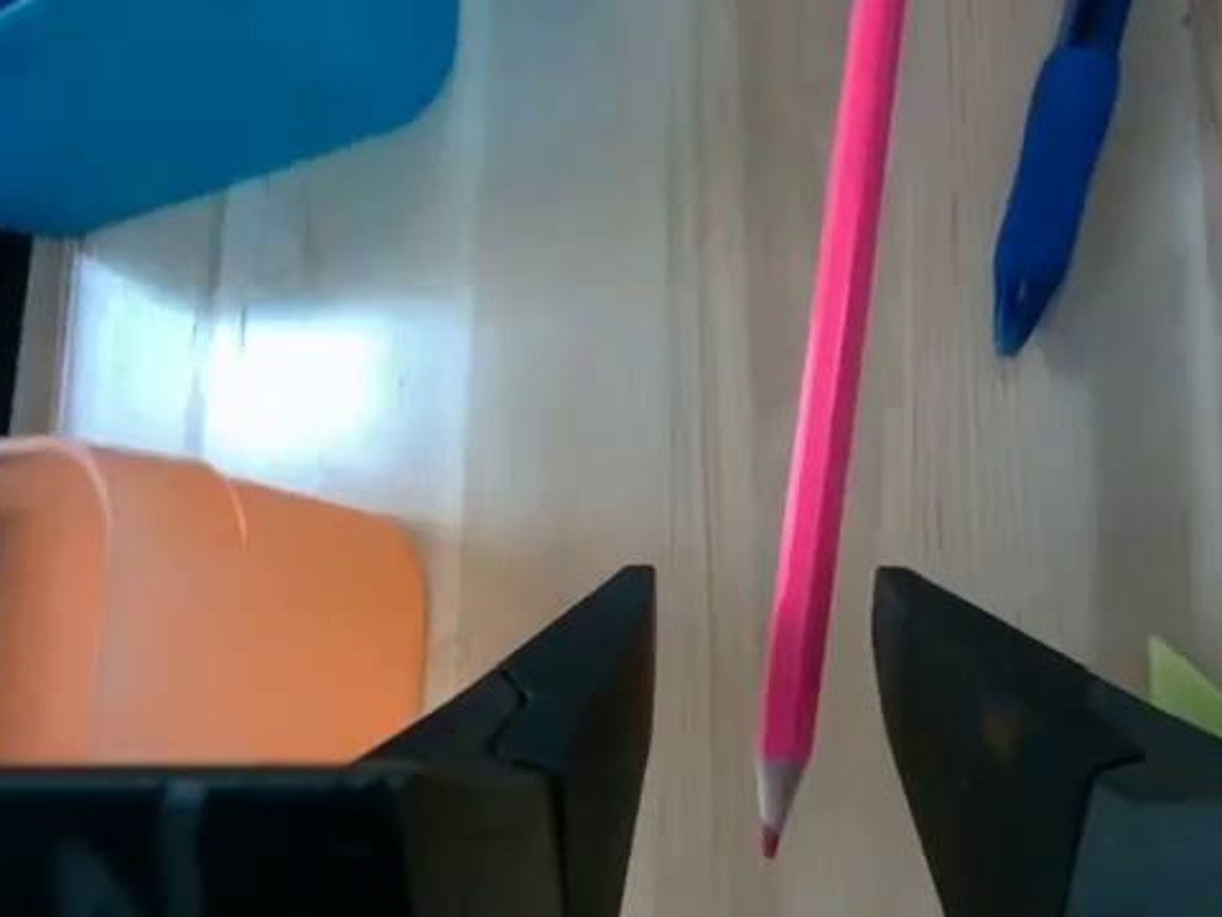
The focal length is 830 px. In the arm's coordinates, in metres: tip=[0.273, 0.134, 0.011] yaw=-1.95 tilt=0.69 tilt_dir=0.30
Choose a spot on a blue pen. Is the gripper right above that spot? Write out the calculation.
Blue pen: at (1073, 98)
Going straight down, the gripper lands at: (845, 608)
Error right in the picture ≈ 0.040 m
Error up in the picture ≈ 0.075 m
Picture right, in the arm's axes = (cos(yaw), sin(yaw)) = (cos(-1.95), sin(-1.95)) = (-0.370, -0.929)
Picture up, in the arm's axes = (-sin(yaw), cos(yaw)) = (0.929, -0.370)
Move = error right × picture right + error up × picture up = 0.040 × (-0.370, -0.929) + 0.075 × (0.929, -0.370) = (0.055, -0.065) m
Goal = tip + move = (0.273, 0.134) + (0.055, -0.065) = (0.328, 0.069) m
Distance to move = √(0.055² + (-0.065)²) = 0.085 m
Lined up (within 0.02 m)? 0.085 ≥ 0.02, so no
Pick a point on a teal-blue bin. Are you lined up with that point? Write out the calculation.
Teal-blue bin: at (82, 110)
Going straight down, the gripper lands at: (845, 608)
Error right in the picture ≈ -0.152 m
Error up in the picture ≈ 0.106 m
Picture right, in the arm's axes = (cos(yaw), sin(yaw)) = (cos(-1.95), sin(-1.95)) = (-0.370, -0.929)
Picture up, in the arm's axes = (-sin(yaw), cos(yaw)) = (0.929, -0.370)
Move = error right × picture right + error up × picture up = -0.152 × (-0.370, -0.929) + 0.106 × (0.929, -0.370) = (0.155, 0.102) m
Goal = tip + move = (0.273, 0.134) + (0.155, 0.102) = (0.428, 0.236) m
Distance to move = √(0.155² + 0.102²) = 0.186 m
Lined up (within 0.02 m)? 0.186 ≥ 0.02, so no
